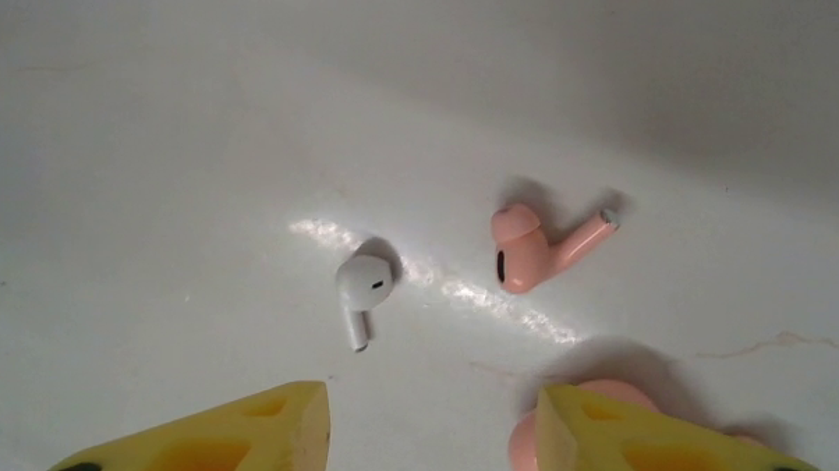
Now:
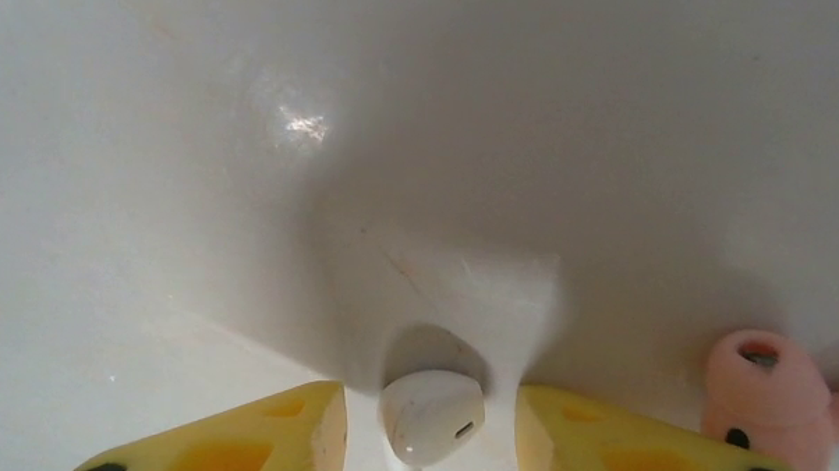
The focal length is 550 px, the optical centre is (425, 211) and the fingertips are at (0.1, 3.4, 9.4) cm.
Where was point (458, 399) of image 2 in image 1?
[374, 267]
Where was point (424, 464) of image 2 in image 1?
[362, 308]
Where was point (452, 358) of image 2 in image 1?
[376, 252]
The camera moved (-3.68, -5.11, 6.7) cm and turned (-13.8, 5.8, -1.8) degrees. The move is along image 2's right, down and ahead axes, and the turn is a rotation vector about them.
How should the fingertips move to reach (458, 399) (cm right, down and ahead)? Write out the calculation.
Same point in image 1: (374, 267)
Lens distortion: small
Without the rotation = (374, 267) rotated by (13.8, -5.8, 1.8) degrees = (317, 131)
Disparity in y = 131 - 399 = -268 px
Pixels from centre = 131 - 211 = -80 px
Depth = (focal length × move down - pixels from centre × move ahead) / disparity = (550 × (-5.11) - (-80) × 6.7) / (-268) = (-2810.5 - (-536)) / (-268) = -2274.5 / (-268) = 8.5 cm
Right of the camera = (x - centre x) × depth / focal length = (458 - 425) × 8.5 / 550 = 0.5 cm
Down from the camera = (y - centre y) × depth / focal length = (399 - 211) × 8.5 / 550 = 2.9 cm
From the fingertips = (right, down, depth) - fingertips = (0.5, 2.9, 8.5) - (0.1, 3.4, 9.4) = (0.4, -0.5, -0.9) cm
Is that point where the fingertips would close? yes
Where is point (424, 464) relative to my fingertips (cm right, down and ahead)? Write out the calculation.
Same point in image 1: (362, 308)
Lens distortion: small
Without the rotation = (362, 308) rotated by (13.8, -5.8, 1.8) degrees = (305, 172)
Disparity in y = 172 - 464 = -292 px
Pixels from centre = 172 - 211 = -39 px
Depth = (focal length × move down - pixels from centre × move ahead) / disparity = (550 × (-5.11) - (-39) × 6.7) / (-292) = (-2810.5 - (-261.3)) / (-292) = -2549.2 / (-292) = 8.7 cm
Right of the camera = (x - centre x) × depth / focal length = (424 - 425) × 8.7 / 550 = 0.0 cm
Down from the camera = (y - centre y) × depth / focal length = (464 - 211) × 8.7 / 550 = 4.0 cm
From the fingertips = (right, down, depth) - fingertips = (0.0, 4.0, 8.7) - (0.1, 3.4, 9.4) = (-0.1, 0.6, -0.7) cm
Is that point where the fingertips would close? yes
